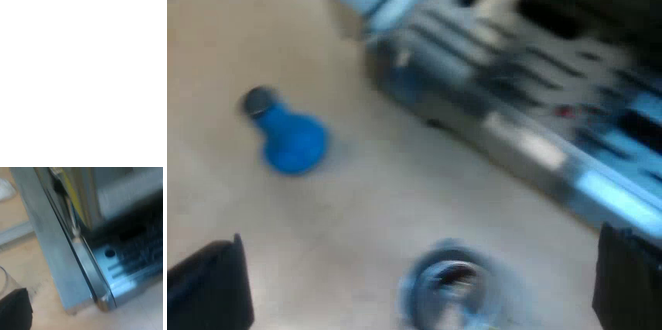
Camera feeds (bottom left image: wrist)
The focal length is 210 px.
(1) Distance of the espresso machine at pixel <58, 255> relative to the slotted drip tray at pixel <119, 268>?
Solution: 0.113 m
(2) please estimate depth for the pale metal strip at pixel <7, 236>
Solution: 0.448 m
(3) Distance from the light table at pixel <146, 303> to the pale metal strip at pixel <7, 236>?
Solution: 0.311 m
(4) does the espresso machine at pixel <58, 255> sit closer to the lens than the spot at <138, 186> does
Solution: no
(5) depth from camera for the light table at pixel <146, 303>
Solution: 0.368 m
(6) How far is the spot at <32, 219> from me, looking through this camera?
Solution: 0.426 m
